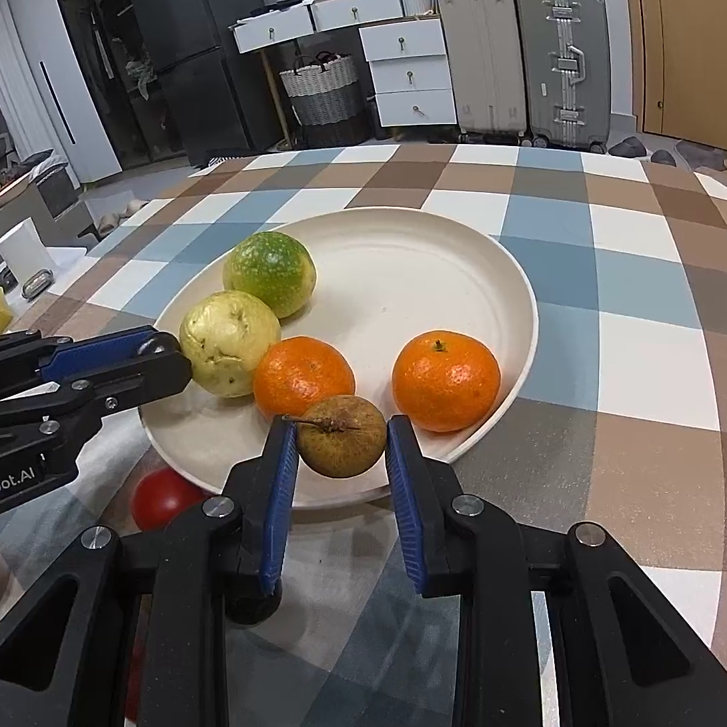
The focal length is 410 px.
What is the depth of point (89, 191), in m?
3.12
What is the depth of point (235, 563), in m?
0.07
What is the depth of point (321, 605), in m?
0.13
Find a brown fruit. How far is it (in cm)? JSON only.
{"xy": [343, 443], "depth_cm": 12.0}
